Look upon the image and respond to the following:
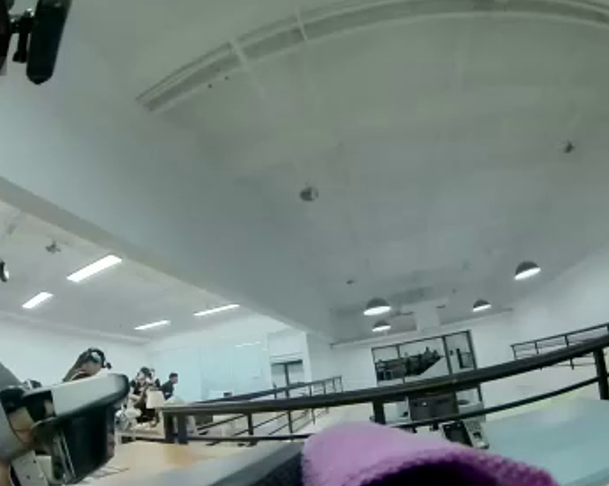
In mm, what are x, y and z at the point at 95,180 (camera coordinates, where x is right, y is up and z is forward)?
(-1661, 585, 1878)

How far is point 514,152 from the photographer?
3.450 meters

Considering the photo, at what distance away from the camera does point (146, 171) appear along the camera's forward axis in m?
2.379

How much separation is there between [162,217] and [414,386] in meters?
2.593

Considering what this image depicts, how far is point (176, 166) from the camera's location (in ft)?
9.034

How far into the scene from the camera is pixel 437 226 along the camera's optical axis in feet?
16.593

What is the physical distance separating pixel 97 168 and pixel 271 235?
2869 mm

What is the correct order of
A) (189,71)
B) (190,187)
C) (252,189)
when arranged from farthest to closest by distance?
(252,189), (190,187), (189,71)

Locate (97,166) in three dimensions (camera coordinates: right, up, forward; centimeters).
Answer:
(-166.8, 70.9, 190.6)

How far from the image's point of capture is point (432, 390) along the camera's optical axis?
125.2cm

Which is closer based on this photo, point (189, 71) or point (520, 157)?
point (189, 71)

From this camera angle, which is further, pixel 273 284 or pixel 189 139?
pixel 273 284

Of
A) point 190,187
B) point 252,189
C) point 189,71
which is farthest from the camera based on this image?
point 252,189

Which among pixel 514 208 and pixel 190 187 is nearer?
pixel 190 187

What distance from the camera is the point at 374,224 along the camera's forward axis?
16.274 feet

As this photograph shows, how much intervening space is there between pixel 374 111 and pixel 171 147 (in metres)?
2.223

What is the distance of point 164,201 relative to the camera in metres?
2.542

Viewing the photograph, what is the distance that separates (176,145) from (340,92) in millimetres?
1796

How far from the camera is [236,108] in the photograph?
274.0 centimetres

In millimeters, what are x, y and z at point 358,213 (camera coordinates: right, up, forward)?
(924, 517, 4664)

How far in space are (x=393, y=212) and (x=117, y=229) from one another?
162.85 inches

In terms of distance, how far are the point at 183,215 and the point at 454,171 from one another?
3.827m

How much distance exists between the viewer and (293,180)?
151.23 inches
